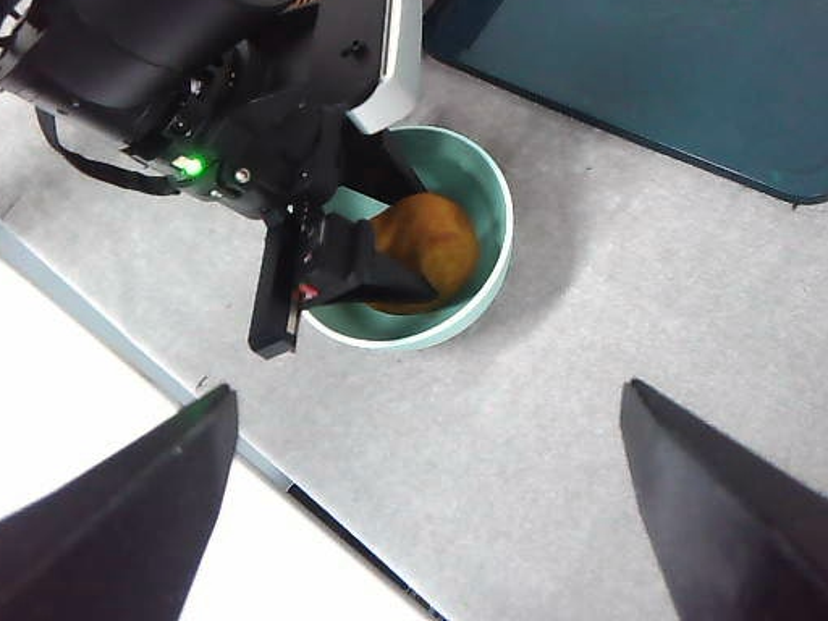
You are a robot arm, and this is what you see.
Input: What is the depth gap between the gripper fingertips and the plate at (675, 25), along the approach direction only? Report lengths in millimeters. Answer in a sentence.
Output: Along where the gripper points, the separation between its tips and the plate at (675, 25) is 330 mm.
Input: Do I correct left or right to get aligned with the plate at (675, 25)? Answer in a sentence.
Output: Aligning the TCP with the plate at (675, 25) requires a shift to the right.
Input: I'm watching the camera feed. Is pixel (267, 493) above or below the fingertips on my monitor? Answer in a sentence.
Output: In the picture, pixel (267, 493) is below the fingertips.
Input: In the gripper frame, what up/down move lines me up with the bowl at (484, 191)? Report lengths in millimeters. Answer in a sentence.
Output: The TCP, moving up or down in gripper coordinates to center on the bowl at (484, 191), needs to go 47 mm down.
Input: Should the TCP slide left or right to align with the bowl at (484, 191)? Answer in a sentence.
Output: In this image, the bowl at (484, 191) sits on the gripper's right.
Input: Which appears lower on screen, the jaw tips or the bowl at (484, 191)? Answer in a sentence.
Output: The jaw tips are lower in the shot.
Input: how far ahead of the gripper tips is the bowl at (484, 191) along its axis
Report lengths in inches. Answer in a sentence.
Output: Depth-wise, along the approach, the bowl at (484, 191) lies in front of the fingers by 10.2 in.
